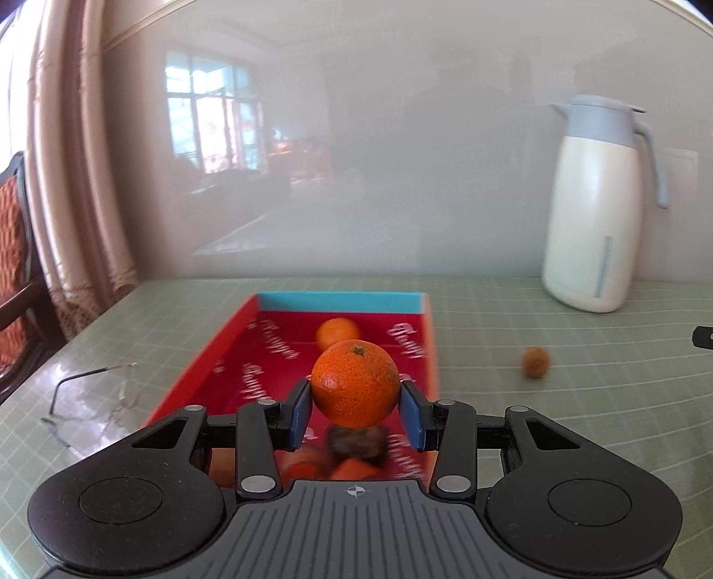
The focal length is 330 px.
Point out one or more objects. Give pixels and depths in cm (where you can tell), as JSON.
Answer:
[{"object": "wooden chair", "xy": [15, 267]}, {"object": "green checked tablecloth", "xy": [557, 401], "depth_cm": 23.7}, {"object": "red box", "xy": [236, 352], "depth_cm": 28.5}, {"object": "small brown walnut", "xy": [535, 361], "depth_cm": 25.8}, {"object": "cream thermos jug", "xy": [597, 214], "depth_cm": 29.8}]

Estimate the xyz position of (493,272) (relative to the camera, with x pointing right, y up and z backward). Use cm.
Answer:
(21.5, 5.6, -48.9)

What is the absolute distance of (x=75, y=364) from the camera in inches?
12.48

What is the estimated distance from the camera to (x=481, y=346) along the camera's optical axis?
318 millimetres

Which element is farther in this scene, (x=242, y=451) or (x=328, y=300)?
(x=328, y=300)

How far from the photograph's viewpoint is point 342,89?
1.336 feet

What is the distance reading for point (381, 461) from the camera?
199 millimetres

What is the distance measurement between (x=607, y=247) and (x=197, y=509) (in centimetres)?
42.3

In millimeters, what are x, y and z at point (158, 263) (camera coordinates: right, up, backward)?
(-410, 93, -604)

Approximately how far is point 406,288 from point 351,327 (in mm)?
164

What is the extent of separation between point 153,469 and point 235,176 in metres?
0.53

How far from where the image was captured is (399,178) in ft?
1.49

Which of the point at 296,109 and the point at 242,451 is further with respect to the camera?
the point at 296,109

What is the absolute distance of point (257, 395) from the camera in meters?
0.27

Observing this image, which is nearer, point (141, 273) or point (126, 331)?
point (126, 331)

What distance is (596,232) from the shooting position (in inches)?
11.99

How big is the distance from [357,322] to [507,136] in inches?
13.42

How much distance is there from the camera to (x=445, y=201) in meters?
0.46
